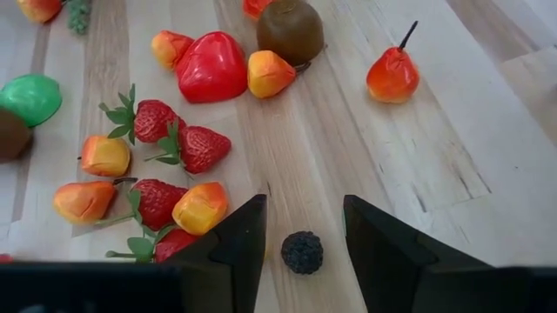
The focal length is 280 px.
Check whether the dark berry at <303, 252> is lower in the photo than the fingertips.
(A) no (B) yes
B
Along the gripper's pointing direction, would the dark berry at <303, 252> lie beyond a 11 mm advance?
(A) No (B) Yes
B
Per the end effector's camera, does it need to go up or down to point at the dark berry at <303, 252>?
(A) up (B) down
B
